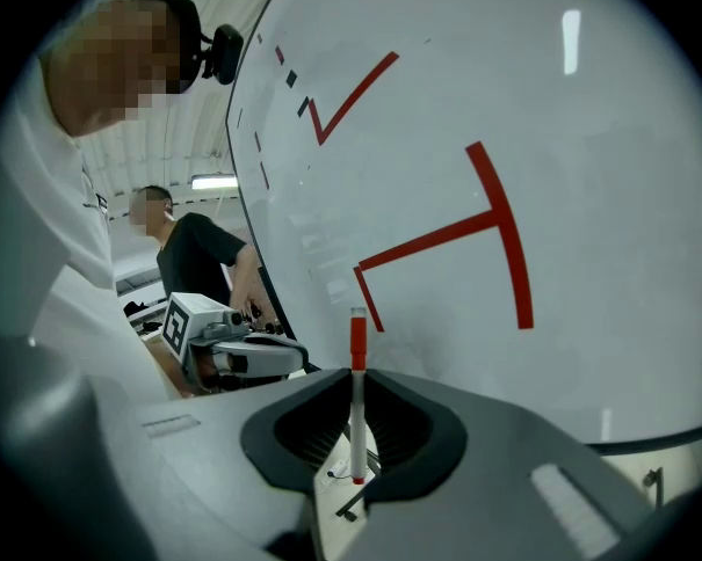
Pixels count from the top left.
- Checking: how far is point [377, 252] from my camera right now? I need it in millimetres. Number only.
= 161
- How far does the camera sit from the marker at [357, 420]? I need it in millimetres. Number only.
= 106
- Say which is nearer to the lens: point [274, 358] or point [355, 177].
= point [355, 177]
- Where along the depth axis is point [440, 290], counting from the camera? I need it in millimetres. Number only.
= 128
